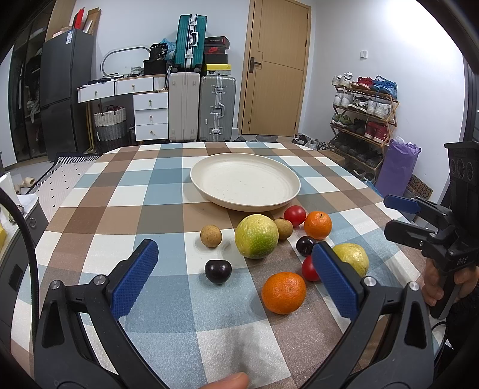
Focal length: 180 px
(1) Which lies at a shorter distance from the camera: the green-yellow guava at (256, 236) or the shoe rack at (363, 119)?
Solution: The green-yellow guava.
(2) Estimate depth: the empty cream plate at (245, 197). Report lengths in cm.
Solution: Around 35.2 centimetres.
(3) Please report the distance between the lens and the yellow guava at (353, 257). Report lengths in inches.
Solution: Around 6.5 inches.
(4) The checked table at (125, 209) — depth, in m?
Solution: Around 0.288 metres.
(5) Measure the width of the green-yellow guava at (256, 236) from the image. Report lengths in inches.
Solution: Around 2.1 inches.
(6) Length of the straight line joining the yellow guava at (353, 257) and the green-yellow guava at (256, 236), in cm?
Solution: Around 11.9 centimetres.
